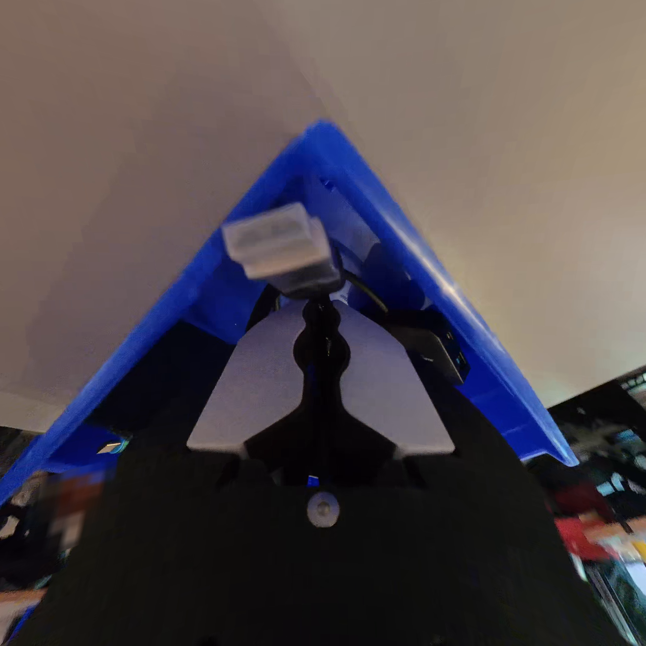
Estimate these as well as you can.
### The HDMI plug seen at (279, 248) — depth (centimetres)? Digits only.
7.7

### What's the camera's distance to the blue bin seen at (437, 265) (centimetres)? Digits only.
7.5

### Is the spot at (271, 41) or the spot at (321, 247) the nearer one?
spot at (321, 247)

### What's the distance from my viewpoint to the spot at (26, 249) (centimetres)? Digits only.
14.1

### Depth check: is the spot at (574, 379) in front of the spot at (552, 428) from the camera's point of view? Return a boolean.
false

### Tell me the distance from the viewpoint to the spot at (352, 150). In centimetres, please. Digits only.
6.1

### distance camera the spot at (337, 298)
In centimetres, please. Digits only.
17.8

